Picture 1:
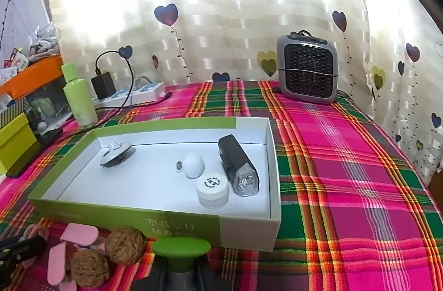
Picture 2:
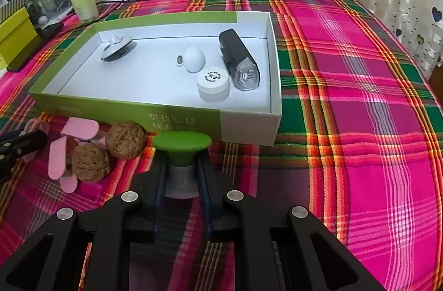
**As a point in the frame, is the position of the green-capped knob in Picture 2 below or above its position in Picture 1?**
Above

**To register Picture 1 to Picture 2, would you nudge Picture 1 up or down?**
Up

